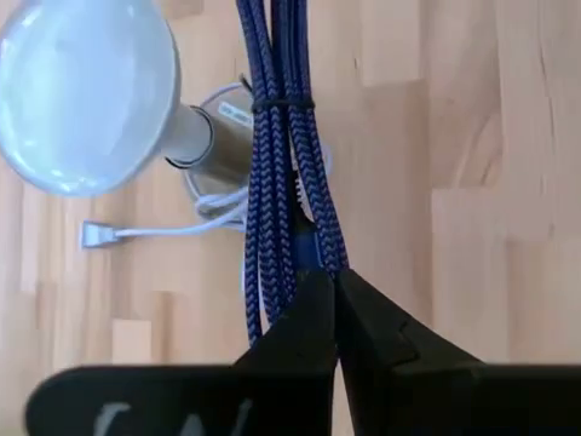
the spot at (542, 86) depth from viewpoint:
9.9 in
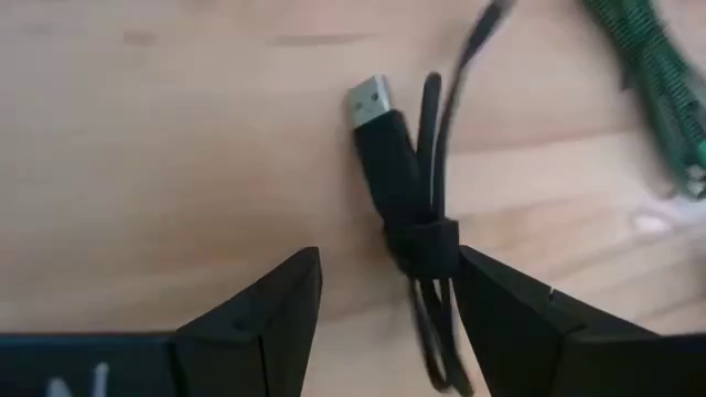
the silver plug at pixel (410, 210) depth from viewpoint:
4.1 in
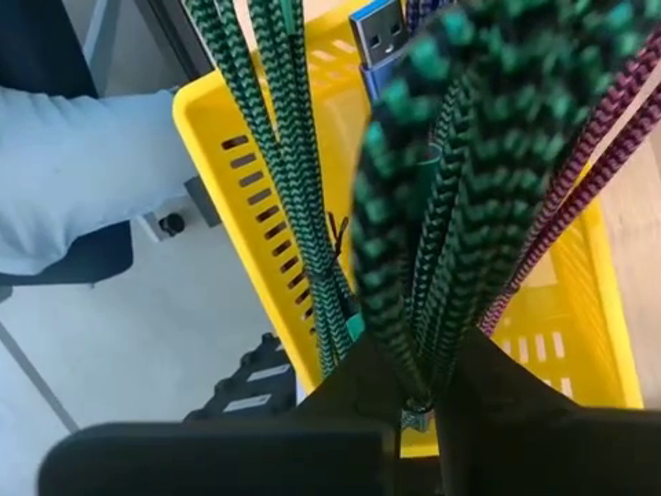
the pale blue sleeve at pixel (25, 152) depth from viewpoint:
21.6 in
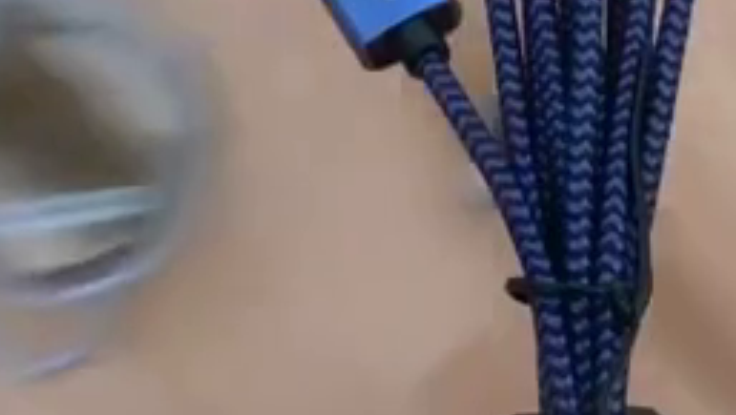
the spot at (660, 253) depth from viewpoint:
11.3 in
